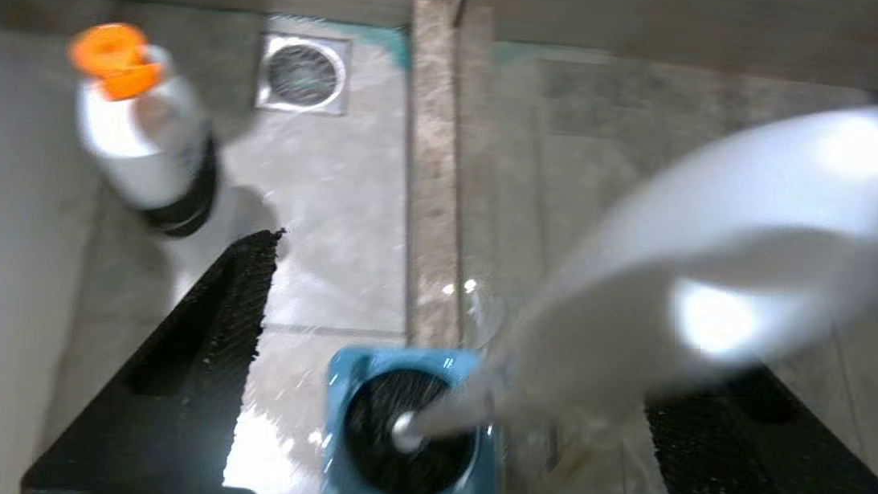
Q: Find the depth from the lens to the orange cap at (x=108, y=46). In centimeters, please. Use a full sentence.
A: Relative to the camera, the orange cap at (x=108, y=46) sits at a depth of 25.7 cm.
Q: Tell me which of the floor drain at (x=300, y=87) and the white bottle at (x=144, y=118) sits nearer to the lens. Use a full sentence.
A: Of the floor drain at (x=300, y=87) and the white bottle at (x=144, y=118), the shallower in depth is the white bottle.
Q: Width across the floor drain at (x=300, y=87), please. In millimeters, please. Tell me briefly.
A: The floor drain at (x=300, y=87) is roughly 94 mm across.
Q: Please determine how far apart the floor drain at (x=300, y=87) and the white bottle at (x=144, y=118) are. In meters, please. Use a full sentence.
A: Going straight from the floor drain at (x=300, y=87) to the white bottle at (x=144, y=118) covers 0.322 m.
